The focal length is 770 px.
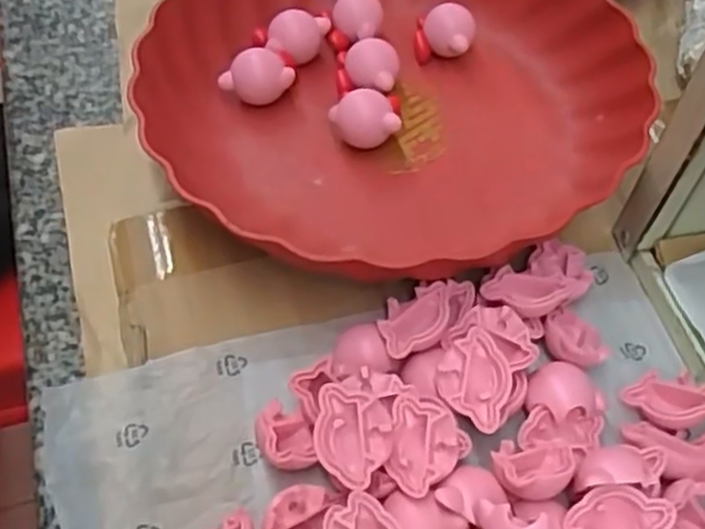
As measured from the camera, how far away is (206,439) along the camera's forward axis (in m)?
0.303

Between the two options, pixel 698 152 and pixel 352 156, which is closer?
pixel 698 152

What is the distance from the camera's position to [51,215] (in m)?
0.376

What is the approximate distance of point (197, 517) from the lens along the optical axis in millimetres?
291

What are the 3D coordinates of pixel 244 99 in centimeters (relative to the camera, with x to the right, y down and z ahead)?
(-5.7, -8.7, 40.5)

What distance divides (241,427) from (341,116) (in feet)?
0.526

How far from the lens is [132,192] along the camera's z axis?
375 millimetres

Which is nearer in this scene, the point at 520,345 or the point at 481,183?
the point at 520,345

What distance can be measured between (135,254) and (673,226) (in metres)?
0.243

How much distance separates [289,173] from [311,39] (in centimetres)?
9.2

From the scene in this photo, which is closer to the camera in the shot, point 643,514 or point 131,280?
point 643,514

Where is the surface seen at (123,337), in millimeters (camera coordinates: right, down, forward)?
(-98, 31, 339)

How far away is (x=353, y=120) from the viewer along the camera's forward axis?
378 mm

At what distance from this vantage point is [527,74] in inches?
16.66

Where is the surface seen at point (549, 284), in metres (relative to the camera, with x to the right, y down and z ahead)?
(0.083, 0.008, 0.318)

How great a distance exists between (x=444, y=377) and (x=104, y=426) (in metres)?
0.133

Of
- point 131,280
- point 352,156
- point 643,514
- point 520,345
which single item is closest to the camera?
point 643,514

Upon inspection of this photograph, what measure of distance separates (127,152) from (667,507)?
0.294 meters

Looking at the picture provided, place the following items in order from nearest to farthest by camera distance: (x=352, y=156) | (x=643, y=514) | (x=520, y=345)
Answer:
1. (x=643, y=514)
2. (x=520, y=345)
3. (x=352, y=156)

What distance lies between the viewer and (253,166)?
0.390m

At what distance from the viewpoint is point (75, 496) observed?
0.299 metres

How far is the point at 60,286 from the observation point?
0.355 meters

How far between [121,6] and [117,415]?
10.24 inches
